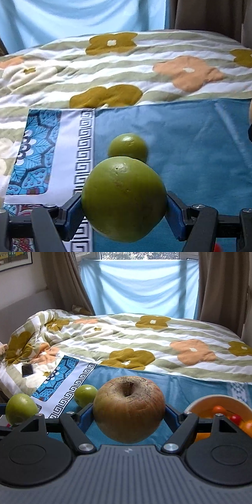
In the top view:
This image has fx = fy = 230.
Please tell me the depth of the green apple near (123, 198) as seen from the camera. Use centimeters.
11.6 centimeters
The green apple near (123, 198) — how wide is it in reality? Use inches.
1.9 inches
